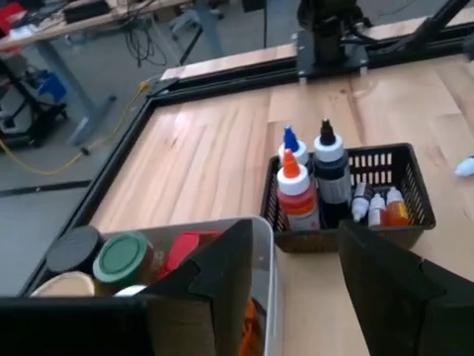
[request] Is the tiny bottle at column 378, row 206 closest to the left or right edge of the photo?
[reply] right
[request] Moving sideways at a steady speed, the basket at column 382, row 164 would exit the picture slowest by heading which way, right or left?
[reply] left
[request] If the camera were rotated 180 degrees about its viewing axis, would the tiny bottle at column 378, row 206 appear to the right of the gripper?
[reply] no
